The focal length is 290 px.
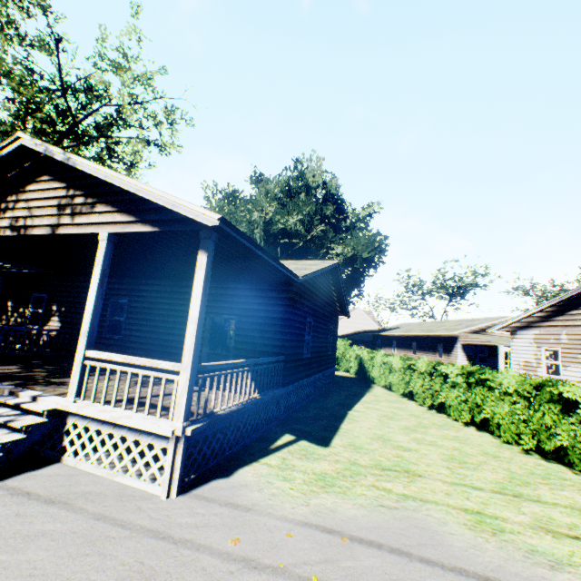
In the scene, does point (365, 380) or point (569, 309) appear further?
point (365, 380)

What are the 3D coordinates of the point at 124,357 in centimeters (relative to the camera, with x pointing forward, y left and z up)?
(543, 309, -125)

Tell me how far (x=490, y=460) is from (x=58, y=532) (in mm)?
9381

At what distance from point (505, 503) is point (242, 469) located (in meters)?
5.12

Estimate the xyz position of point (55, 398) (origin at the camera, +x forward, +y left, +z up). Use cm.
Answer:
(577, 466, -214)

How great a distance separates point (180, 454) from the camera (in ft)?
15.7

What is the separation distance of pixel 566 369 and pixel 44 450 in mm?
21442

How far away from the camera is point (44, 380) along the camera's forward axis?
24.5ft

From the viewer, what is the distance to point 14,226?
7121mm

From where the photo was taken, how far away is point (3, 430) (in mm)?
5176

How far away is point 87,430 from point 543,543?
30.2 feet

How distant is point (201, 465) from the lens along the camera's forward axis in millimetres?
5484

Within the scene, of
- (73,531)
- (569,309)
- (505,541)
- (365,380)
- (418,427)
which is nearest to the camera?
(73,531)

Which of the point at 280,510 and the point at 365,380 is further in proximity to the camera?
the point at 365,380

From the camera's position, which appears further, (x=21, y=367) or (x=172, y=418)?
(x=21, y=367)

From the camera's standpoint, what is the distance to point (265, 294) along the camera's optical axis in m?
10.2

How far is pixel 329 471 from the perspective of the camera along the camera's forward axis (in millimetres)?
6180

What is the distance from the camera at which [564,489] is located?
6.44 metres

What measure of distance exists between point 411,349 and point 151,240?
114ft

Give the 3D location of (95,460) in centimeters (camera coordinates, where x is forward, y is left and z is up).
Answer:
(527, 353, -309)

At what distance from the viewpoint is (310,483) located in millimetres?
5594

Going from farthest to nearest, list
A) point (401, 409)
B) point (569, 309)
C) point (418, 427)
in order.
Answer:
1. point (569, 309)
2. point (401, 409)
3. point (418, 427)

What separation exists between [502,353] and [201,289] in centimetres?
2560
